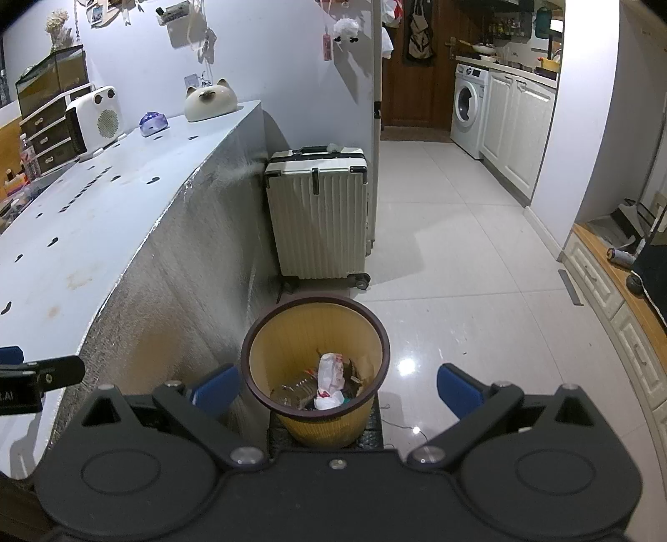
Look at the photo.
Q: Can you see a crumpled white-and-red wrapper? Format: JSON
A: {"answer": true}
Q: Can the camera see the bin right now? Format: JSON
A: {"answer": true}
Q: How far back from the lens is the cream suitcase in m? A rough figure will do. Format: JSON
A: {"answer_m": 1.1}
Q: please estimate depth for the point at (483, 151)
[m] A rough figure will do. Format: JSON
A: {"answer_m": 2.2}
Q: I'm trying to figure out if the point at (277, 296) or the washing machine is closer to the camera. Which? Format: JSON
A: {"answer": "point at (277, 296)"}
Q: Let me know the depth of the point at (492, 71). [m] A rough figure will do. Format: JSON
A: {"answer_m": 1.7}
